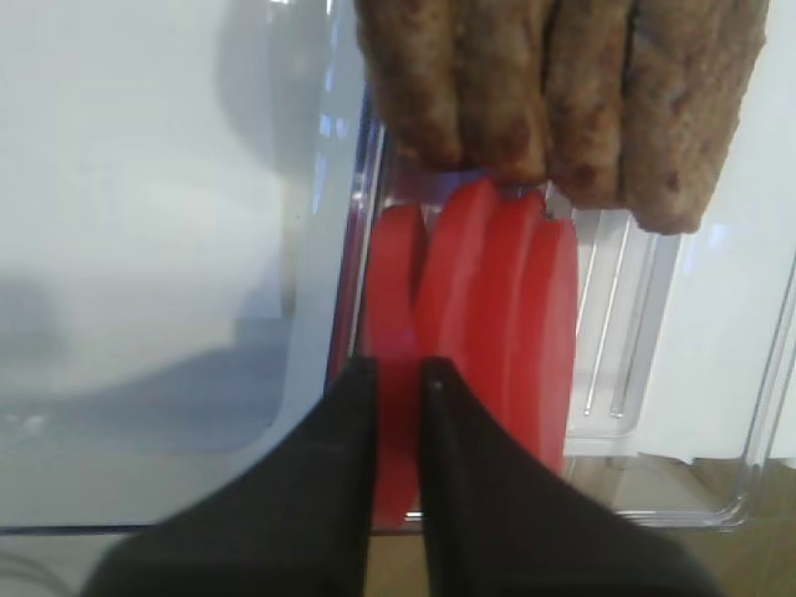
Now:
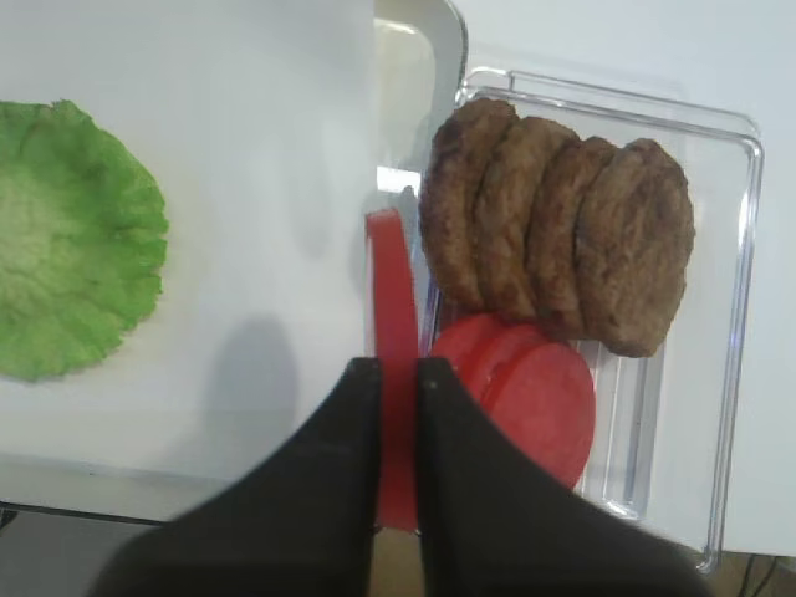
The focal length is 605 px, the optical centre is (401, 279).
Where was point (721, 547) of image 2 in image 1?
[715, 456]
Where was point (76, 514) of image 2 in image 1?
out of view
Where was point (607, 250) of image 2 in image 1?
[689, 58]
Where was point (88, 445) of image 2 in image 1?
out of view
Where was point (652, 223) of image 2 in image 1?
[728, 16]
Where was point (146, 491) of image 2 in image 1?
out of view
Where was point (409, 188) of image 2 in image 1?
out of view
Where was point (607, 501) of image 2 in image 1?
[590, 415]
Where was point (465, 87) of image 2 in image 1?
out of view
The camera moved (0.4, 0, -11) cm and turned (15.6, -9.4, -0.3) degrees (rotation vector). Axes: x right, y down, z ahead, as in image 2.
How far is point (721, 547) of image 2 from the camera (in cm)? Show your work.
Same point in image 1: (715, 456)
Lens distortion: small
Without the rotation = (715, 456) rotated by (-15.6, 9.4, 0.3) degrees = (912, 695)
Disparity in x = 912 - 721 = 191 px
Pixels from centre = 912 - 401 = 511 px
Depth = (focal length * move right - pixels from centre * move ahead) / disparity = (605 * 0.4 - 511 * (-11)) / 191 = (242 - (-5621)) / 191 = 5863 / 191 = 30.7 cm
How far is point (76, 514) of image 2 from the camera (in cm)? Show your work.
Same point in image 1: out of view, so can't triangulate
Depth ~ 25.4 cm
